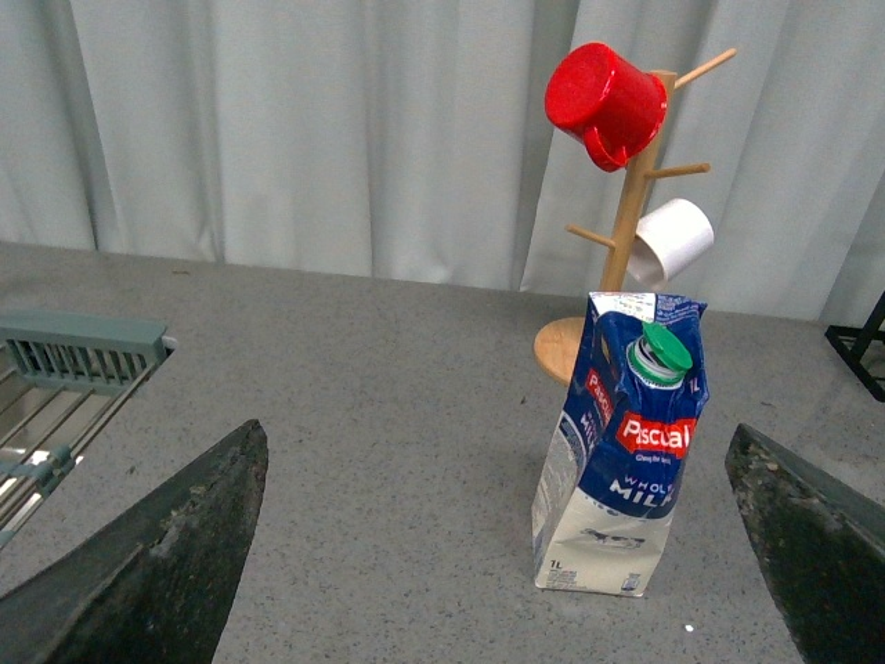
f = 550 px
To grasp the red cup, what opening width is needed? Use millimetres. 92 mm
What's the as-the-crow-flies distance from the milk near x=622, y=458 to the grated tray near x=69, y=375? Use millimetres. 606 mm
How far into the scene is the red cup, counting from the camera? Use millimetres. 398 mm
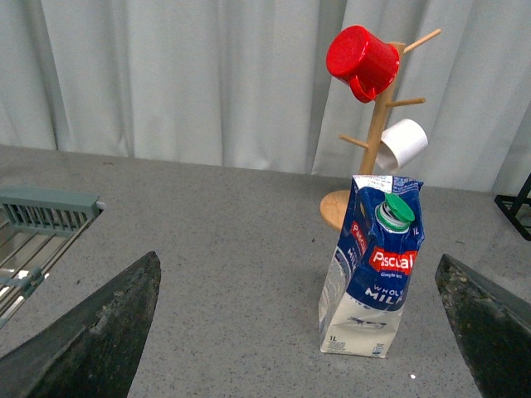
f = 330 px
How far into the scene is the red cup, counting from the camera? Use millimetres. 397 mm
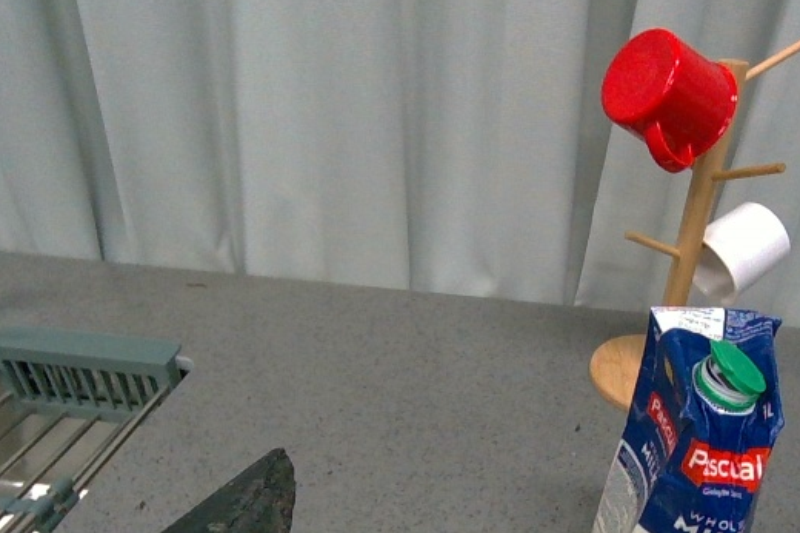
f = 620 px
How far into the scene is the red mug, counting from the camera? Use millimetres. 396 mm
